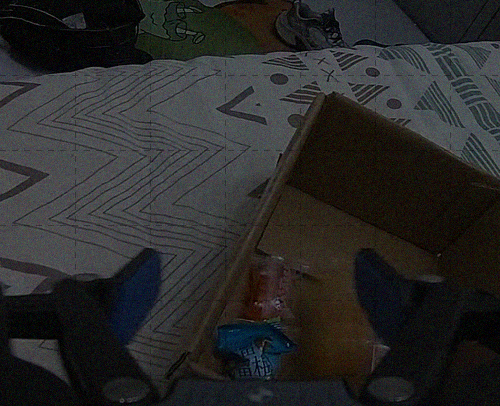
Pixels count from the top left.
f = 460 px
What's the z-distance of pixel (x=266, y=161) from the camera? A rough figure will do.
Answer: 0.36 m
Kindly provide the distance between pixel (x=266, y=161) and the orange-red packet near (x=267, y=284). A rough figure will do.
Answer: 0.12 m
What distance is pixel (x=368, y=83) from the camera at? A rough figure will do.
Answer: 0.46 m
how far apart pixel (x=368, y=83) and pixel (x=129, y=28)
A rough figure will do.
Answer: 0.65 m
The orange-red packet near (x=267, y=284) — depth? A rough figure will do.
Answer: 0.28 m
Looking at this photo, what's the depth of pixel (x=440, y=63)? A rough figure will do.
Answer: 0.53 m
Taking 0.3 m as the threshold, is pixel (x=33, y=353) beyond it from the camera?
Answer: No
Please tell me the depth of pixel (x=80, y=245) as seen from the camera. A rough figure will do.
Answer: 0.27 m
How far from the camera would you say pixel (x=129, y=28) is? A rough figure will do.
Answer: 0.91 m
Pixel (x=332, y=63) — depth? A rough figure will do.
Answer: 0.45 m
